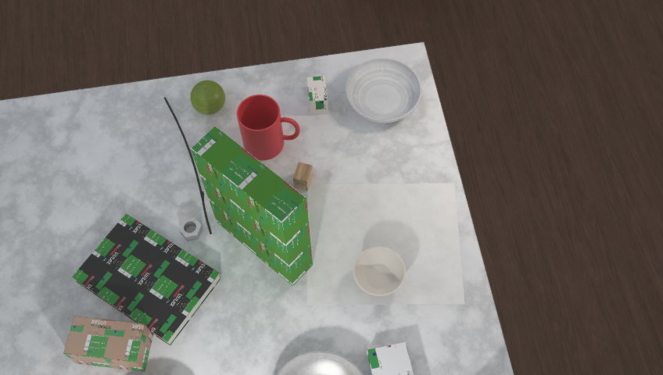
<question>Which is farther from the spot the photo was taken from, the spot at column 380, row 33 or the box seen at column 317, row 95?
(a) the box seen at column 317, row 95
(b) the spot at column 380, row 33</question>
<answer>b</answer>
<question>What's the distance to the bowl seen at column 383, row 90 from the camera position?
(a) 5 feet
(b) 10 feet</question>
<answer>a</answer>
<question>How far into the scene is the mug seen at column 261, row 118, counting from the camera?
(a) 2 feet
(b) 5 feet</question>
<answer>b</answer>
<question>Judging by depth only, is the spot at column 344, row 46 nearer to the viewer than the nut seen at column 194, row 233?
(a) No
(b) Yes</question>
<answer>a</answer>
<question>Which is nearer to us in this shot, the spot at column 378, row 39 or the spot at column 288, row 140?
(a) the spot at column 378, row 39
(b) the spot at column 288, row 140</question>
<answer>b</answer>
<question>Quick one: depth of the spot at column 138, row 271?
(a) 11 feet
(b) 5 feet
(c) 7 feet
(d) 16 feet</question>
<answer>b</answer>
<question>What's the camera depth reading for the spot at column 523, row 191?
(a) 7 feet
(b) 14 feet
(c) 2 feet
(d) 4 feet</question>
<answer>a</answer>
<question>Where along the depth axis is the spot at column 658, row 1, counting from the camera?
(a) 8 feet
(b) 4 feet
(c) 17 feet</question>
<answer>a</answer>
